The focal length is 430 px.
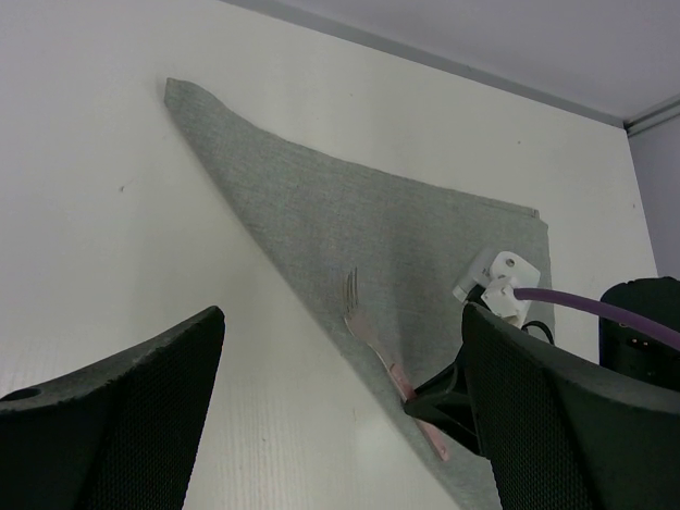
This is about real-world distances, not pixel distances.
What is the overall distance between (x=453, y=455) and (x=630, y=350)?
0.821 feet

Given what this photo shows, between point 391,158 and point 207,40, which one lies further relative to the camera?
point 391,158

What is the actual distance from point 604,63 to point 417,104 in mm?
323

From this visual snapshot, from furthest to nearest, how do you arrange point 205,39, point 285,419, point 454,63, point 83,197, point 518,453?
point 454,63
point 205,39
point 285,419
point 83,197
point 518,453

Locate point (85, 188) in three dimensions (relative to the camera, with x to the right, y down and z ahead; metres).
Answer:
(-0.195, -0.051, 0.325)

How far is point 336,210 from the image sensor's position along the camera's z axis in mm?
421

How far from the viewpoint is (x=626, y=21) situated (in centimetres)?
52.6

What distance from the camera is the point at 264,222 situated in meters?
0.38

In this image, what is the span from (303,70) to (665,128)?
675 millimetres

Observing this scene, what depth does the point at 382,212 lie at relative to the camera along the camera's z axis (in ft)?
1.47

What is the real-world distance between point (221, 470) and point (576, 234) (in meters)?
0.54

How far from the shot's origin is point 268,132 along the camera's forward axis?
0.41m

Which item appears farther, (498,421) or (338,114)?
(338,114)

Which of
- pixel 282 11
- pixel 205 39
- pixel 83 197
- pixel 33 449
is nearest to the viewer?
pixel 33 449

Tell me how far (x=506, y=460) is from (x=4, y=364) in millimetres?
316

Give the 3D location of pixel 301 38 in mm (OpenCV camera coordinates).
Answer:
(-41, -230, 451)

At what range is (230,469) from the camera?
328 millimetres

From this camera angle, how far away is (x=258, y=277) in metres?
0.37

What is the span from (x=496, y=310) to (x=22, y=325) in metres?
0.31

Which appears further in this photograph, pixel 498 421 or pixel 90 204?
pixel 90 204

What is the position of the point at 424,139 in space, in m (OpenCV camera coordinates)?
(0.100, -0.136, 0.501)

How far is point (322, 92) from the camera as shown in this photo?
0.45 meters

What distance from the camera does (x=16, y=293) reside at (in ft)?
0.95
